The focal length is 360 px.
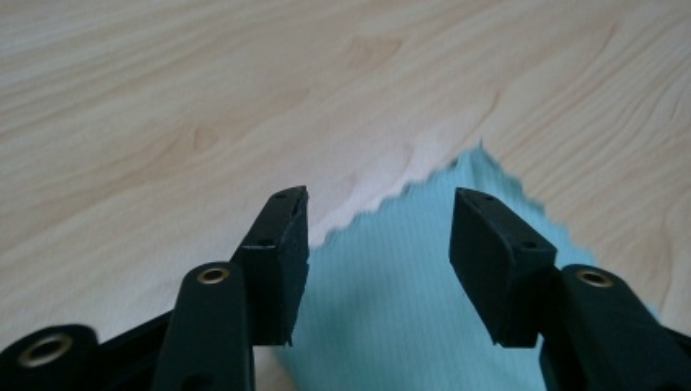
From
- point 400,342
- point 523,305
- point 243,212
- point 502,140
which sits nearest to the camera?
point 523,305

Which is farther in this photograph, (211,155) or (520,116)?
(520,116)

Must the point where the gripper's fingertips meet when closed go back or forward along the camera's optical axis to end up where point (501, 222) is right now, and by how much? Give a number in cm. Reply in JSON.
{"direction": "back", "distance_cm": 3.2}

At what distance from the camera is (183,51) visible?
0.197 metres

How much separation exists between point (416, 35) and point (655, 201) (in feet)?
0.495

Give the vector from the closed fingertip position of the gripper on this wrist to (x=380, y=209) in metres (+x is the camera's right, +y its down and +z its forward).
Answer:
(0.006, -0.002, 0.041)

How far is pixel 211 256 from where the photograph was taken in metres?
0.141

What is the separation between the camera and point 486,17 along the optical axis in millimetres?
225

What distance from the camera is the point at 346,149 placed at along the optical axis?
0.556ft

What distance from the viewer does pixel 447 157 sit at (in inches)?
6.69

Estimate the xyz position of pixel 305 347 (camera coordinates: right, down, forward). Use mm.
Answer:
(-14, 54, 126)

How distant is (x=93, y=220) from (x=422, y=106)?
0.161 m

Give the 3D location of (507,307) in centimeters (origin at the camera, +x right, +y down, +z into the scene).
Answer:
(3.4, 2.3, 7.4)

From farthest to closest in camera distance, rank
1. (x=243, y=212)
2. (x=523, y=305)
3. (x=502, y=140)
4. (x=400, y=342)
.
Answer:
(x=502, y=140), (x=243, y=212), (x=400, y=342), (x=523, y=305)

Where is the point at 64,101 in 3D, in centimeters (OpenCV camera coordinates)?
(-14.1, -4.7, 17.5)

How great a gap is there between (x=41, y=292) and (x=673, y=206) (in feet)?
0.882

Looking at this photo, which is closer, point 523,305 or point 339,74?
point 523,305

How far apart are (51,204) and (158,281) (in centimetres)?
6.2

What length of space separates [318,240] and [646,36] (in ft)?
0.807

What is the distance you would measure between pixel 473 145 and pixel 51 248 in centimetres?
18.9

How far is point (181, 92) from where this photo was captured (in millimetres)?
182

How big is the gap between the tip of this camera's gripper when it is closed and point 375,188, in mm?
48

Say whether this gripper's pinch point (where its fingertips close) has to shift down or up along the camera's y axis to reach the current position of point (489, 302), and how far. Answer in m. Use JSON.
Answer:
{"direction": "down", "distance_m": 0.017}

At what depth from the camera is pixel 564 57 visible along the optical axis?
209mm

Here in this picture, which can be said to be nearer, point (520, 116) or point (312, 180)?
point (312, 180)

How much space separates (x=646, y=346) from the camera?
2.00 inches

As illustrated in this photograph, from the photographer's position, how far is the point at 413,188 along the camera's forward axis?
0.161 meters
